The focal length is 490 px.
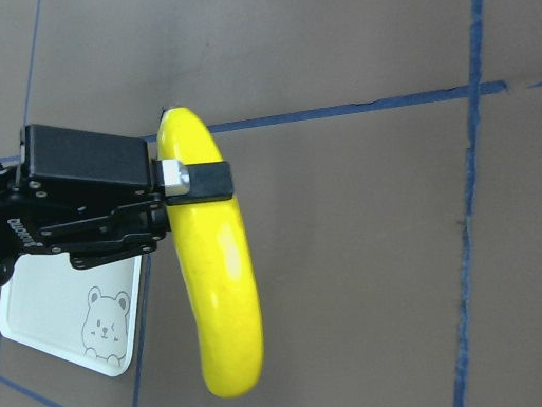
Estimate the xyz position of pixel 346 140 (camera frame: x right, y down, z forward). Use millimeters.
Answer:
(73, -61, 477)

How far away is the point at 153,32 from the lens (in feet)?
2.259

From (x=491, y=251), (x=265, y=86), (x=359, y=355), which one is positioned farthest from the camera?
(x=265, y=86)

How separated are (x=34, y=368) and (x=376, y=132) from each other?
668mm

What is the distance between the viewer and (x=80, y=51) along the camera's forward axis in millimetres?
807

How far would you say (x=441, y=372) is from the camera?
0.396 metres

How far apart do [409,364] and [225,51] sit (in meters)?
0.406

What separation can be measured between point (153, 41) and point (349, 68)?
12.91 inches

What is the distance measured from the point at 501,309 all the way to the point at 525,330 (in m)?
0.022

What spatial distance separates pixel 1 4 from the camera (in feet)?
3.405

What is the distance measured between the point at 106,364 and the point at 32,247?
0.417 meters

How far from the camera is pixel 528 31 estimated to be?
389mm

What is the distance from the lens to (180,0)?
2.171ft

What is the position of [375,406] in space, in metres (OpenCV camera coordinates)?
(0.091, 0.177, 0.425)

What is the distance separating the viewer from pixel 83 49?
803mm

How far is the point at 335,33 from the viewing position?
50.0 cm

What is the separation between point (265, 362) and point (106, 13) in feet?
1.958

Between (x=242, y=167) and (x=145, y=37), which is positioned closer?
(x=242, y=167)

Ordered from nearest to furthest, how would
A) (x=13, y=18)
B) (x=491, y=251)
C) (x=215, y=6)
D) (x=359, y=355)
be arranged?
1. (x=491, y=251)
2. (x=359, y=355)
3. (x=215, y=6)
4. (x=13, y=18)

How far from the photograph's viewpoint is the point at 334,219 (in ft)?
1.556

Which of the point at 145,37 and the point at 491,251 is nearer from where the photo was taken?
the point at 491,251

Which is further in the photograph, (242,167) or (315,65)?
(242,167)

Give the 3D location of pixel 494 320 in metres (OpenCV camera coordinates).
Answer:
(0.171, 0.090, 0.377)
